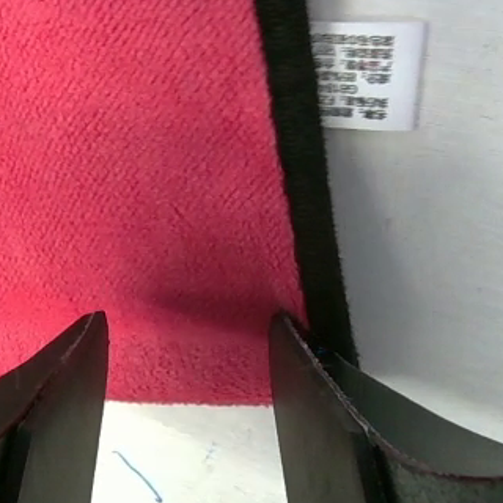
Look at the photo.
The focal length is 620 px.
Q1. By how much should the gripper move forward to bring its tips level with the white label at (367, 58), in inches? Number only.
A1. 1.0

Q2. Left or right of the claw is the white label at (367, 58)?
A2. right

